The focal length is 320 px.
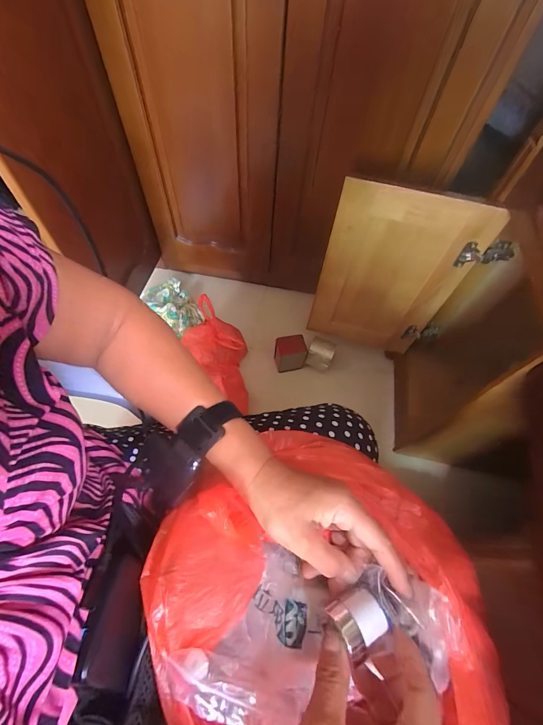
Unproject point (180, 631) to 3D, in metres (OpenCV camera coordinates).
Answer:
(-0.067, 0.198, 0.233)

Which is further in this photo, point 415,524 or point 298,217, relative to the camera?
point 298,217

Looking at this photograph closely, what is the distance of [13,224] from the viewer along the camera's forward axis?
0.704 ft

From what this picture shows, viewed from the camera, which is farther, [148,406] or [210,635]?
[148,406]

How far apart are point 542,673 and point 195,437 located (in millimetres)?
570

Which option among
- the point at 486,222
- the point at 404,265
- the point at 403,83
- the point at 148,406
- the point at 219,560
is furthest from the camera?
the point at 403,83

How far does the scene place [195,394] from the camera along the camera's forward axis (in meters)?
0.305

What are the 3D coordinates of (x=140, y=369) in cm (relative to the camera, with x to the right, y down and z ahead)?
(-12.6, 0.7, 30.5)

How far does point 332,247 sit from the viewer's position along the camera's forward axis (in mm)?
789

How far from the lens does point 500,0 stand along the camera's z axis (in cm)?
57.7

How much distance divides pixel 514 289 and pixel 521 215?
7.94 inches

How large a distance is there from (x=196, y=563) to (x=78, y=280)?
0.262 meters

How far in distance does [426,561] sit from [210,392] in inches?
9.93

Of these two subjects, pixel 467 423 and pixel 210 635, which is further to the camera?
pixel 467 423

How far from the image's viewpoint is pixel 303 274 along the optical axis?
1.333 m

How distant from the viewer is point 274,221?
4.161ft

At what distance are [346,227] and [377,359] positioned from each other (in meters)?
0.514

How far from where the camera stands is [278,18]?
65.9 centimetres

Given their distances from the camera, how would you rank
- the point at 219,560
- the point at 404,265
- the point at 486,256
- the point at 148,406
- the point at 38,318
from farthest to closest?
the point at 404,265 → the point at 486,256 → the point at 148,406 → the point at 219,560 → the point at 38,318

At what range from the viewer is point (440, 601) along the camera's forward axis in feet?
0.891

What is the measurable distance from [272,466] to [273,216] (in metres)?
1.189

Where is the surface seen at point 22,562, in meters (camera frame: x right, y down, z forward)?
(-0.133, 0.107, 0.169)

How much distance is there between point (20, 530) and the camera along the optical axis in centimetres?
17.0
